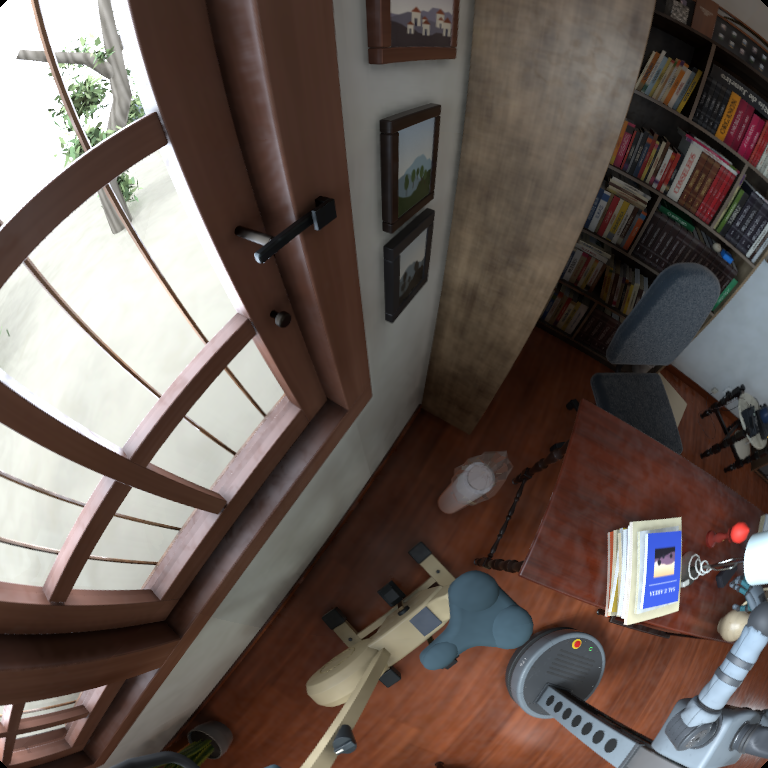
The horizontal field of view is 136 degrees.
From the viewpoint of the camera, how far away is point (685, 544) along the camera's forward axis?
0.584 m

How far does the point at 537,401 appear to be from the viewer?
1.676m

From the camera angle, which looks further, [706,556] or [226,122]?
[706,556]

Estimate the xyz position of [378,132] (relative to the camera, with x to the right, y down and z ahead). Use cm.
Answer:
(-0.7, -32.8, 33.4)

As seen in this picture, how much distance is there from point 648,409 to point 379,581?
1.431 metres

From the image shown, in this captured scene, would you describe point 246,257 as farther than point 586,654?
No

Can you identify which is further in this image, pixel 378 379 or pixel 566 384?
pixel 566 384

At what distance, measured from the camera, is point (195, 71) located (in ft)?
0.465

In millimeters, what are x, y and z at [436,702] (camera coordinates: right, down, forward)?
(239, 1451, 954)

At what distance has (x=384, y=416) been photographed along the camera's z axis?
1.108m

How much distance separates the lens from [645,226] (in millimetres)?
1004

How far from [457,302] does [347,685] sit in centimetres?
126.3

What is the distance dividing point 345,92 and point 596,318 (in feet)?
6.069

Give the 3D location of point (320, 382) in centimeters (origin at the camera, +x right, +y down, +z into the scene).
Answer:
(-13.1, -0.3, 66.1)

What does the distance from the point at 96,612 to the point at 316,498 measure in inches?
26.13

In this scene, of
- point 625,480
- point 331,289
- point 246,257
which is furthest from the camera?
point 625,480

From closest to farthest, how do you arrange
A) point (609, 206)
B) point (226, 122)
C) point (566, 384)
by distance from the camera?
point (226, 122)
point (609, 206)
point (566, 384)

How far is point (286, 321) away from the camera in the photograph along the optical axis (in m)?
0.408

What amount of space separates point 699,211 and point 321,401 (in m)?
1.678

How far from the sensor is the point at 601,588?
57.3cm

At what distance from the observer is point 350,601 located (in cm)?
122.3

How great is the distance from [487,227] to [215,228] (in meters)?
0.617

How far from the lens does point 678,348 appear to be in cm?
100.2
